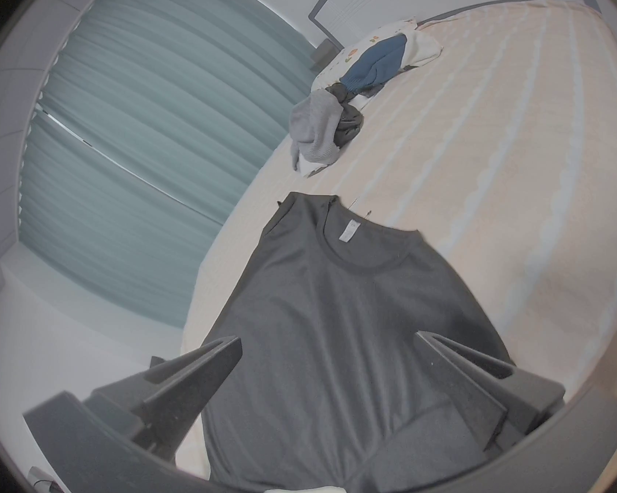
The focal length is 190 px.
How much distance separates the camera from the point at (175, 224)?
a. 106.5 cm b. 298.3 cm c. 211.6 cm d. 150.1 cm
d
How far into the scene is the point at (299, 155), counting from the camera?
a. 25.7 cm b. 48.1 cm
b
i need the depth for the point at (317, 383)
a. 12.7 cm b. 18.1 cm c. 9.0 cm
b
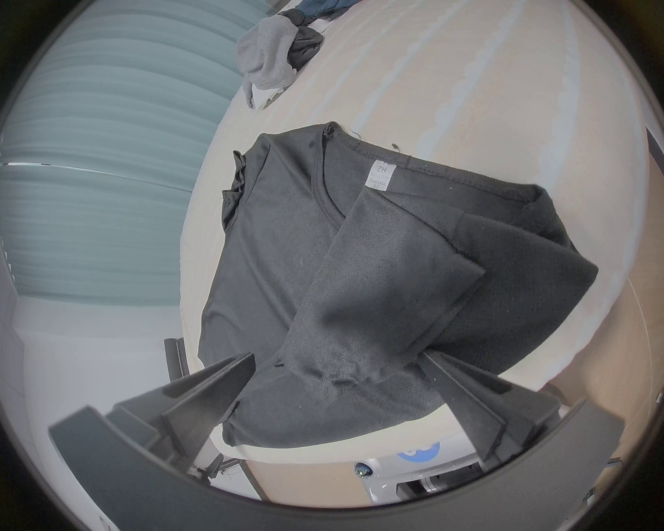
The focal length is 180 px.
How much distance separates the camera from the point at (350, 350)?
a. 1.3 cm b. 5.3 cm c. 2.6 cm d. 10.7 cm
d
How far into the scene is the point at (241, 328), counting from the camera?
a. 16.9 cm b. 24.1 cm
b
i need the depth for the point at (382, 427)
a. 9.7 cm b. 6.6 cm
a
